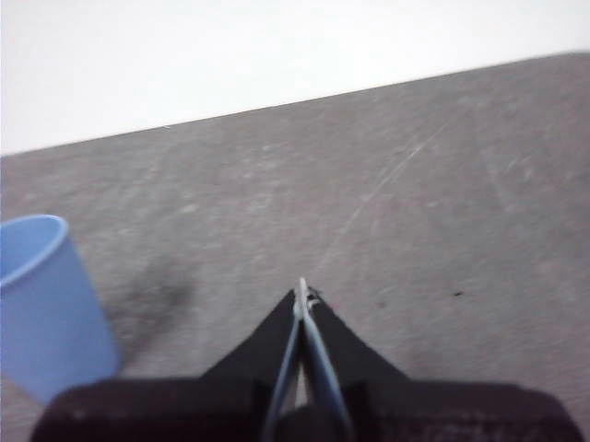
Operator: Compute the displacement from the fingertips to the cup in the end-effector frame. Reply in plain English.
Robot: The gripper-frame move from the fingertips to the cup is 14 cm left, 9 cm down and 8 cm forward.
